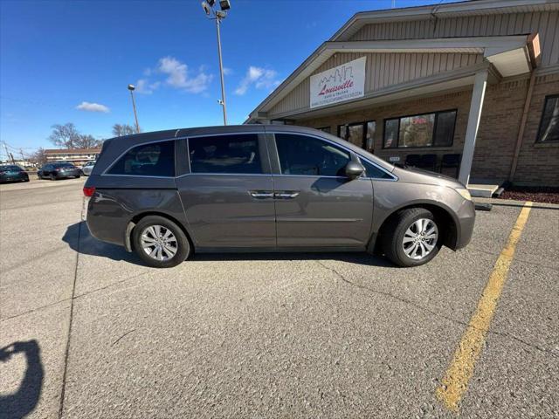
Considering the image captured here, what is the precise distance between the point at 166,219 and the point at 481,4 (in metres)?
10.00

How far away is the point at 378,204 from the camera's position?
2.83 meters

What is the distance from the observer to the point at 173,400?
1548 mm

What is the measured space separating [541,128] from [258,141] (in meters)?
8.77

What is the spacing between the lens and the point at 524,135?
23.5 ft

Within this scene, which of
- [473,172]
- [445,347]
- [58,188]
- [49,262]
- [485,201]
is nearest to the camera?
[445,347]

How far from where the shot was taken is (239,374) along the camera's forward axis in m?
1.71

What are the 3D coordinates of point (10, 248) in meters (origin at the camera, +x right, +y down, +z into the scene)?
(-4.65, 0.67, 4.25)

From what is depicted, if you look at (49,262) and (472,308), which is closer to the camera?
(472,308)

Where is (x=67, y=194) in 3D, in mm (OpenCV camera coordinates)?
(-9298, -671, 10797)

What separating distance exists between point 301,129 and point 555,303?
9.90 ft

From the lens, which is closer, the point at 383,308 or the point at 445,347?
the point at 445,347

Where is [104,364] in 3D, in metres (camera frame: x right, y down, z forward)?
(-1.30, 1.15, 1.82)

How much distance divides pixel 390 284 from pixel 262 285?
140cm

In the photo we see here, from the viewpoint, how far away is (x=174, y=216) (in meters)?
3.02

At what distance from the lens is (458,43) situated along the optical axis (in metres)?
5.64

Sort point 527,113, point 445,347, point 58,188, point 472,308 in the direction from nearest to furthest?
point 445,347 < point 472,308 < point 527,113 < point 58,188

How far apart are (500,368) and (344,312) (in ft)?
3.56

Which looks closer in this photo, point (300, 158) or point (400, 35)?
point (300, 158)

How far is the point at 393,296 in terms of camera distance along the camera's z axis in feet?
8.09

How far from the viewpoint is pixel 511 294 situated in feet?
7.91

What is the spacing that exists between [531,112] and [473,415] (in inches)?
359

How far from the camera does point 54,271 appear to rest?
132 inches
